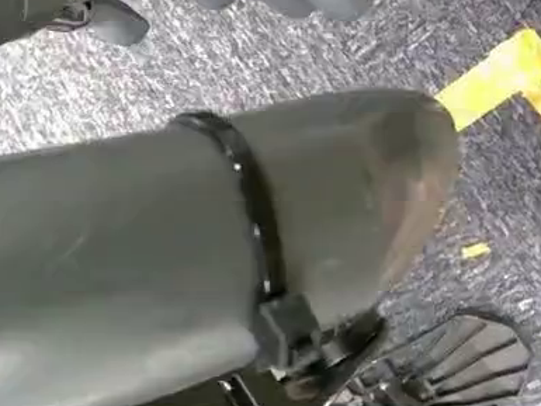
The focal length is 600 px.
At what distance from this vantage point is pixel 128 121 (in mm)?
744

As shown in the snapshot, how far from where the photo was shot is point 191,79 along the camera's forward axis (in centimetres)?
70.4

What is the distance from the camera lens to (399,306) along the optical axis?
26.21 inches

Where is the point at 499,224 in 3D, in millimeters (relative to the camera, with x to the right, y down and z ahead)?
(222, 19, 612)

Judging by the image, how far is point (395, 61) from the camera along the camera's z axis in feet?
2.021

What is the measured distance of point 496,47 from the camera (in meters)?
0.581

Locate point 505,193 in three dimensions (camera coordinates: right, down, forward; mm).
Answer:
(226, -11, 605)

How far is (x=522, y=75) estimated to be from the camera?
578 mm

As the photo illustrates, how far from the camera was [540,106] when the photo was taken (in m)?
0.578

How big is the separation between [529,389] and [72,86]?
0.631m

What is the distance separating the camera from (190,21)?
0.692 meters

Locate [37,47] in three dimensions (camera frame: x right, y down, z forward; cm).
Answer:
(-31.5, -21.0, 77.7)

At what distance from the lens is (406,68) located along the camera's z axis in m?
0.613
